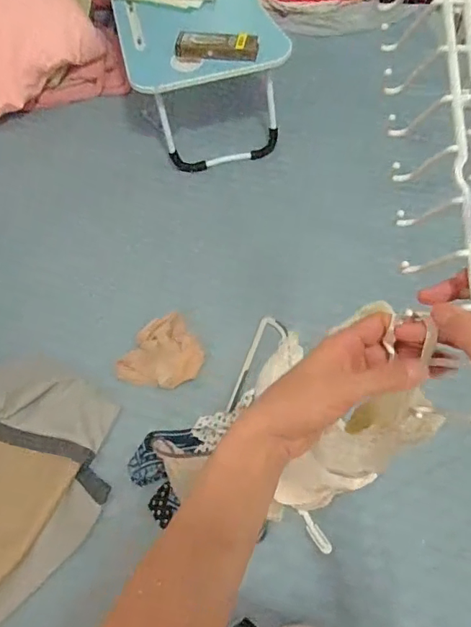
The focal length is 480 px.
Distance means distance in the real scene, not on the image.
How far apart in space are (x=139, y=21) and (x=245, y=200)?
518mm

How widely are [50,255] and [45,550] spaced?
0.736m

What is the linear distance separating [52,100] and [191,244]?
60.7 centimetres

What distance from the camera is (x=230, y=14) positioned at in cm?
118.1

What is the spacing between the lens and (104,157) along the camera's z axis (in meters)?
1.338

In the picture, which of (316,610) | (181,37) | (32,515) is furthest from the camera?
(181,37)

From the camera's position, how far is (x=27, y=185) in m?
1.316

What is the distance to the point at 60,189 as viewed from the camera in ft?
4.331

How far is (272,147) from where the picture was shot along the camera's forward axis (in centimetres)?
128.0

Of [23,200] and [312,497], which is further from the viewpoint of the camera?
[23,200]

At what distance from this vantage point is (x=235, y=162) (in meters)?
1.308

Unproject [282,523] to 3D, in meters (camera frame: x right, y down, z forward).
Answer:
(0.082, 0.366, 0.836)

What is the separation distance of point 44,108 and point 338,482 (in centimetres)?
129.7

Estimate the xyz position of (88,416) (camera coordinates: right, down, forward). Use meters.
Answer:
(-0.285, 0.200, 0.930)

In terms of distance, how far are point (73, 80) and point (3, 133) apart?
253mm

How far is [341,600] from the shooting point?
2.572 feet

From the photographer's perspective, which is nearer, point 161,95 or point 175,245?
point 161,95

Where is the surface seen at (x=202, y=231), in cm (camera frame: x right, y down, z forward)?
(-9.1, -22.6, 133.1)

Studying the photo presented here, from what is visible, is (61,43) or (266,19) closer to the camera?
(266,19)

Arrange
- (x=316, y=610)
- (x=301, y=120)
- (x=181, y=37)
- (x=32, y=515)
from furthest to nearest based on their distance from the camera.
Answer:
(x=301, y=120), (x=181, y=37), (x=32, y=515), (x=316, y=610)

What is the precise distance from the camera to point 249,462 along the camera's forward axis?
12.46 inches

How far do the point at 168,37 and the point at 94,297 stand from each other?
68.0 cm

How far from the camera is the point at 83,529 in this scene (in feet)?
2.742
